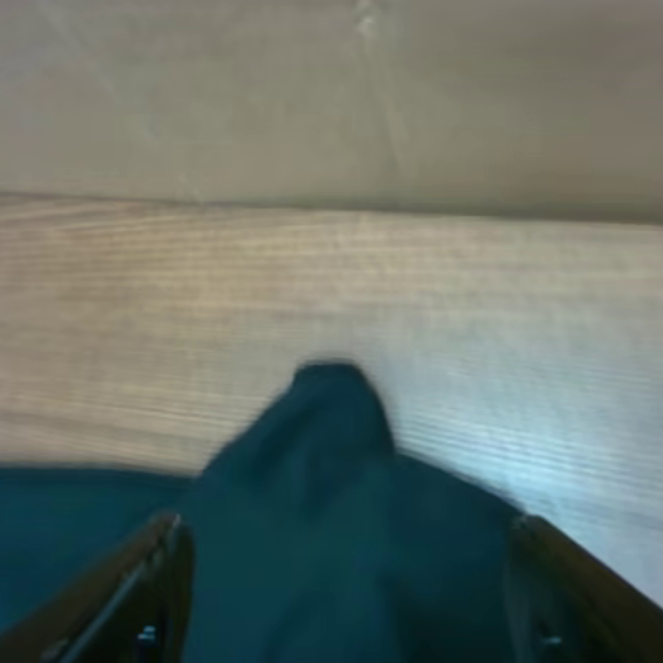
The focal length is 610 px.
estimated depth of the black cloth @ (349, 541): 300 millimeters
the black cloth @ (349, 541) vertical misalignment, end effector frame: down 151 millimeters
